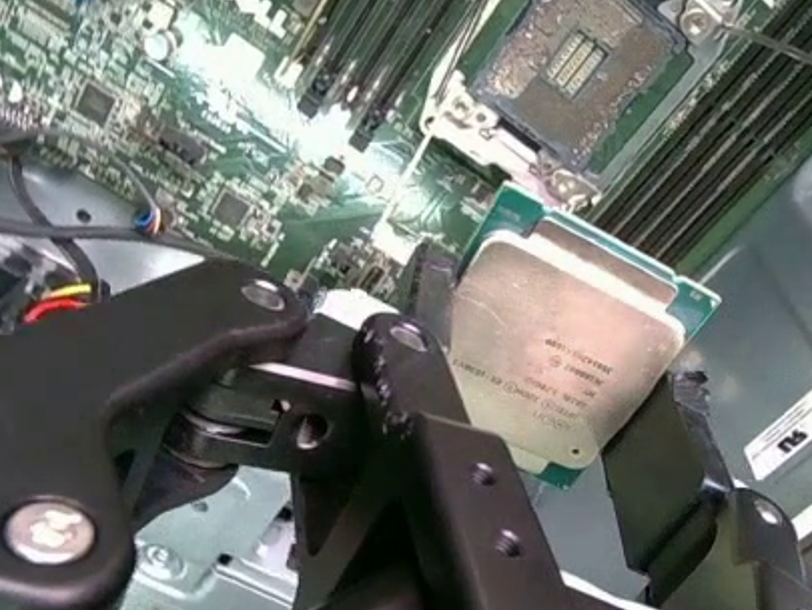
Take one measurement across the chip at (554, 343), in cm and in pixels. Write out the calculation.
Physical span: about 4.3 cm
Edge pixels: (455, 285), (646, 397)
Span in pixels = sqrt((646 - 455)^2 + (397 - 285)^2) = 221 px
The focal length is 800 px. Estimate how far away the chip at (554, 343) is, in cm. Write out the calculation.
Distance from the camera = focal length * physical span / span in pixels = 800 * 4.3 / 221 = 15.6 cm
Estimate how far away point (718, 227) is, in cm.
30.9
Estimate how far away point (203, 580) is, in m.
0.310
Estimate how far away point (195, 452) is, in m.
0.100
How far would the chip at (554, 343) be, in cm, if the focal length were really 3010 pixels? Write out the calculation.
Distance from the camera = focal length * physical span / span in pixels = 3010 * 4.3 / 221 = 58.6 cm
